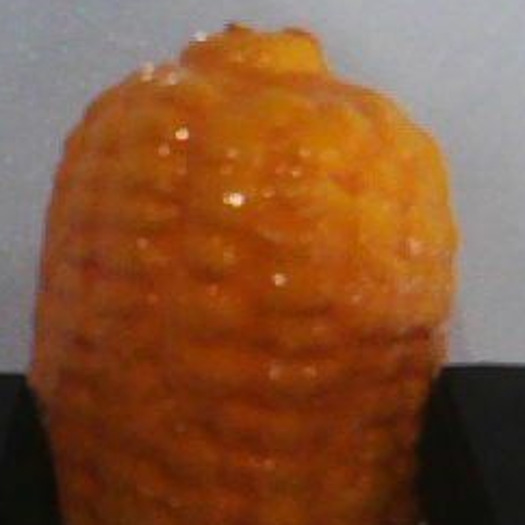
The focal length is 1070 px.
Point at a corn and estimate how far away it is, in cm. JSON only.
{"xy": [244, 387], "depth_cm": 9.9}
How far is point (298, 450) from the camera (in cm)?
10.1
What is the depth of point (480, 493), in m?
0.093
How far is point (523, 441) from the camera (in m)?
0.099
